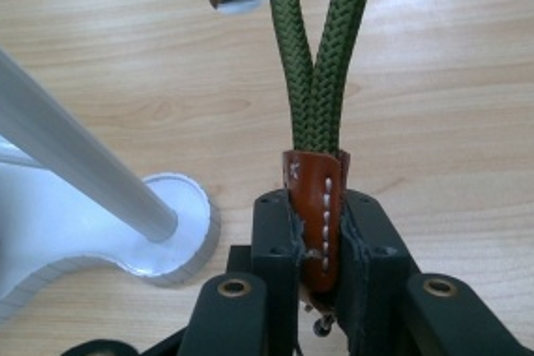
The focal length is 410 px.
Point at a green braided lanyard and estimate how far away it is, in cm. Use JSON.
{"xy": [315, 81], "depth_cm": 8.9}
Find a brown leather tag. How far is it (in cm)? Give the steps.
Location: (315, 171)
Endpoints: (310, 302), (316, 154)
Size in the image = sqrt((316 - 310)**2 + (302 - 154)**2) = 148 px
Actual size ~ 3.5 cm
Depth = focal length * actual size / size in the image = 410 * 3.5 / 148 = 9.7 cm
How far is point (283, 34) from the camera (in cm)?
9.1
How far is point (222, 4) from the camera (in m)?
0.308
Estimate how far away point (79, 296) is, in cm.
22.1
